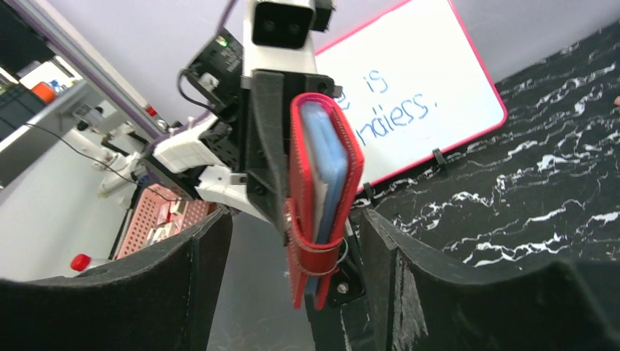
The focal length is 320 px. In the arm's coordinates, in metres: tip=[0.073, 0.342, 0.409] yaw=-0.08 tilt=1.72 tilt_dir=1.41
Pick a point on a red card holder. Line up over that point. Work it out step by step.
Red card holder: at (311, 257)
Where the gripper would land: (297, 221)
Gap right in the picture ≈ 0.002 m
Gap up in the picture ≈ -0.015 m
Picture right, in the arm's axes = (cos(yaw), sin(yaw)) = (cos(-0.08), sin(-0.08)) = (0.997, -0.080)
Picture up, in the arm's axes = (-sin(yaw), cos(yaw)) = (0.080, 0.997)
Move = gap right · picture right + gap up · picture up = 0.002 · (0.997, -0.080) + (-0.015) · (0.080, 0.997) = (0.001, -0.015) m
Target = tip + move = (0.073, 0.342) + (0.001, -0.015) = (0.074, 0.327) m
Length of the move = √(0.001² + (-0.015)²) = 0.015 m
Already lined up (within 0.02 m)? 0.015 < 0.02, so yes
